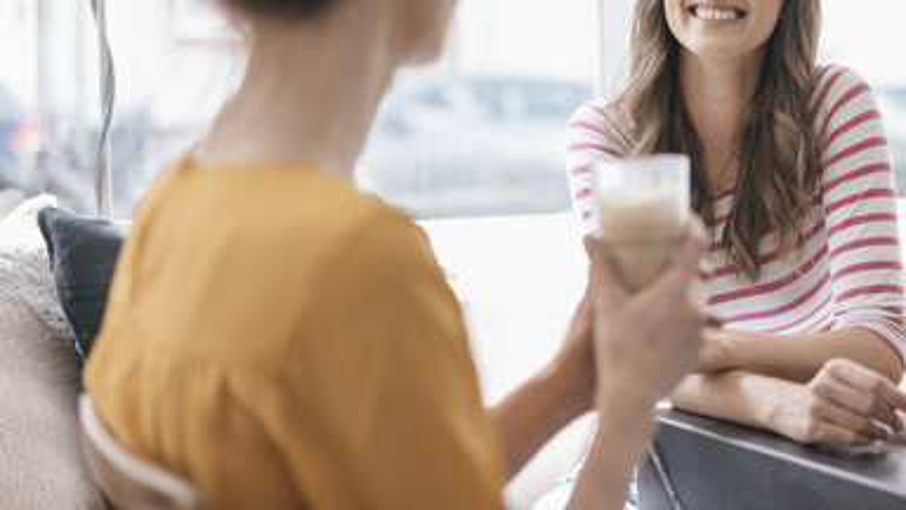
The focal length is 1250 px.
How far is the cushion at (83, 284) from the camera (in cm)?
193.9
